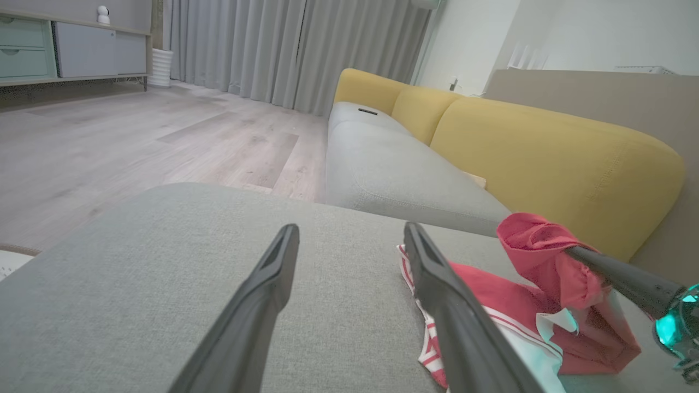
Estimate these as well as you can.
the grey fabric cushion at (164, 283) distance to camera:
24.8 cm
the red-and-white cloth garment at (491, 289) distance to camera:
32.1 cm
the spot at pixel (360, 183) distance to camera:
75.3 cm
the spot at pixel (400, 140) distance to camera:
130.2 cm
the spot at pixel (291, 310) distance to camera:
25.3 cm
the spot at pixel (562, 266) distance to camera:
24.8 cm
